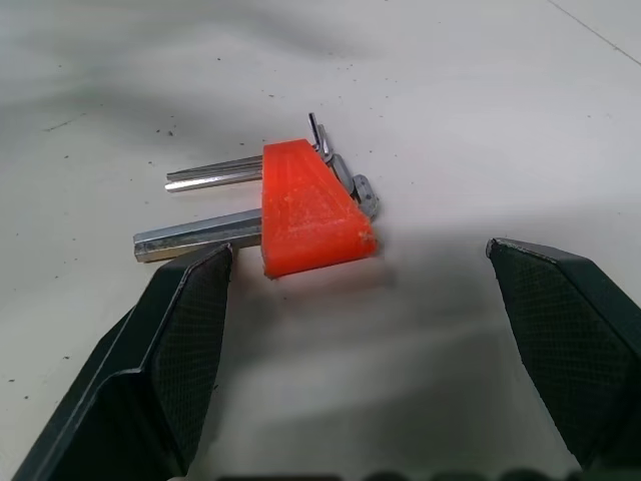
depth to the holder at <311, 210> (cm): 9.7
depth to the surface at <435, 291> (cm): 10.2
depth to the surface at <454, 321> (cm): 9.8
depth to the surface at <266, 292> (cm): 10.2
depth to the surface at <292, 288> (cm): 10.3
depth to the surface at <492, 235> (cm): 11.1
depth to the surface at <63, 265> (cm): 10.5
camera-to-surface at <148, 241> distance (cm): 10.5
